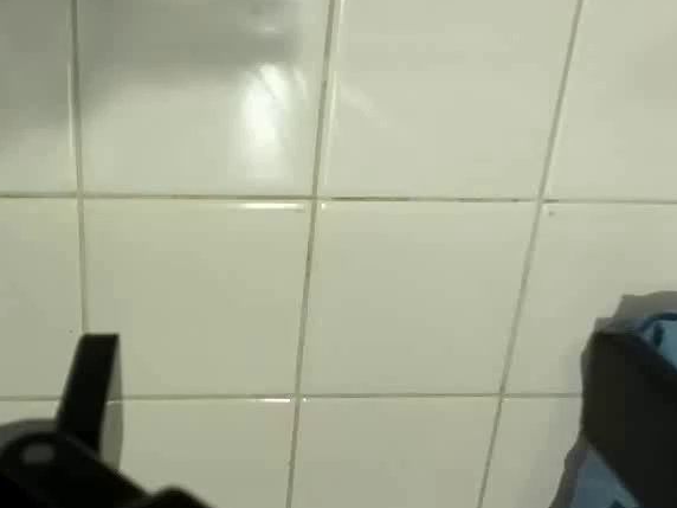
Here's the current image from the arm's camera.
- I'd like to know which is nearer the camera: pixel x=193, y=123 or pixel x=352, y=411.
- pixel x=193, y=123
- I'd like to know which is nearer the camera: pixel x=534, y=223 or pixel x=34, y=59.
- pixel x=34, y=59
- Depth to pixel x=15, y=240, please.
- 16.1 inches
